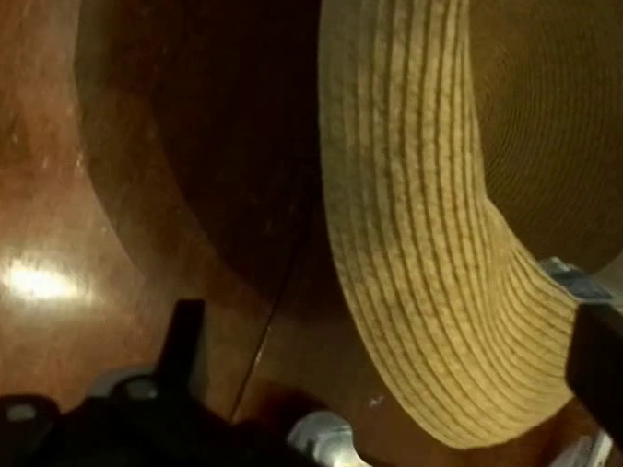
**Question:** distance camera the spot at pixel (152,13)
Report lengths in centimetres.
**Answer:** It's 26.7 cm away.

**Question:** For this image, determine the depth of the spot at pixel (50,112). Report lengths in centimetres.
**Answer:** Around 25.1 cm.

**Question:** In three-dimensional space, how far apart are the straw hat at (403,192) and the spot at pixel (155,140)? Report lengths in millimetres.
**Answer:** 122 mm or so.

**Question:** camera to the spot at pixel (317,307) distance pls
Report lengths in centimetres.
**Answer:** Approximately 34.2 cm.

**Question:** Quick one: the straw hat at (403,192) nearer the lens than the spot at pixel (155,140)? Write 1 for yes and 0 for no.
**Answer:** 1

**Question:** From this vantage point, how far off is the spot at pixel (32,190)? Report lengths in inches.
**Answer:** Roughly 9.9 in.

